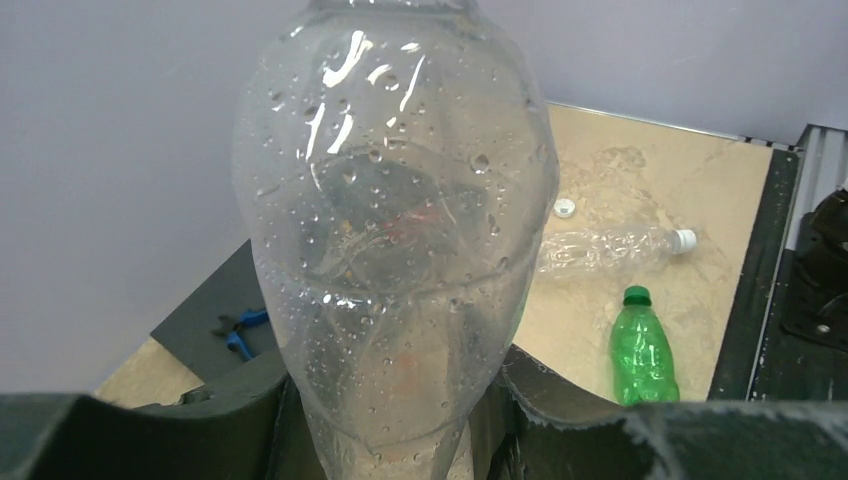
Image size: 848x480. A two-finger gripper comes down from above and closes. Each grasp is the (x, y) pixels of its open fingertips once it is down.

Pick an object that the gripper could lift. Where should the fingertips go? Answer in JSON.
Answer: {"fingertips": [[599, 359], [680, 359]]}

